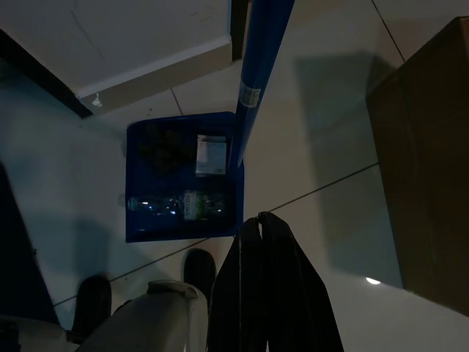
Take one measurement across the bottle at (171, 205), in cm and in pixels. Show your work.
Real size: about 20.7 cm
Endpoints: (127, 205), (226, 205)
Apparent size = 226 - 127 = 99 px
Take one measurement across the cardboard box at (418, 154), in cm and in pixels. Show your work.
Real size: about 49.4 cm
Endpoints: (418, 51), (418, 294)
Apparent size = 294 - 51 = 243 px
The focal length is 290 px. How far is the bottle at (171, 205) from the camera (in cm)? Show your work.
Depth = focal length * real size / apparent size = 290 * 20.7 / 99 = 60.6 cm
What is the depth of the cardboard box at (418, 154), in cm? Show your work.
Depth = focal length * real size / apparent size = 290 * 49.4 / 243 = 59.0 cm
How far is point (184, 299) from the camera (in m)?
0.338
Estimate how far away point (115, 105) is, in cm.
67.0
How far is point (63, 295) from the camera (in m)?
0.635
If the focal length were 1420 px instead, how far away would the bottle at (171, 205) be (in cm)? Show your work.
Depth = focal length * real size / apparent size = 1420 * 20.7 / 99 = 296.9 cm
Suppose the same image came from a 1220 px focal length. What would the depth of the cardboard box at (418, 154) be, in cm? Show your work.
Depth = focal length * real size / apparent size = 1220 * 49.4 / 243 = 248.0 cm
